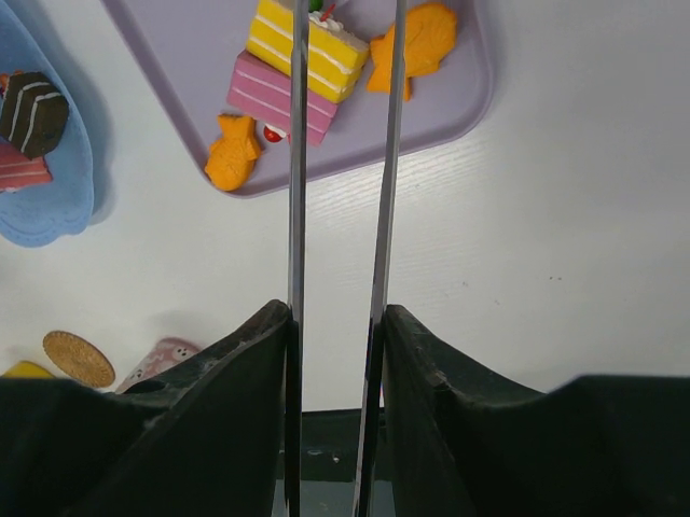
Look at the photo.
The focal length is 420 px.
How far is the pink cake @ column 260, row 91 displaced sideways from the gripper fingers in centimeters? Answer: Left 4.8 centimetres
Figure out the distance from the fingertips to the yellow cake @ column 339, row 54. Use centimeters. Answer: 15.5 centimetres
What left-right shift would put the TCP in line with the lilac rectangular tray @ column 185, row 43 in centimeters? Answer: Left 10.3 centimetres
distance camera the pink cake @ column 260, row 91
Use centimeters. Answer: 25.5 centimetres
Along the approach axis only, how far from the fingertips to the lilac rectangular tray in centimeters? Answer: 20.9 centimetres
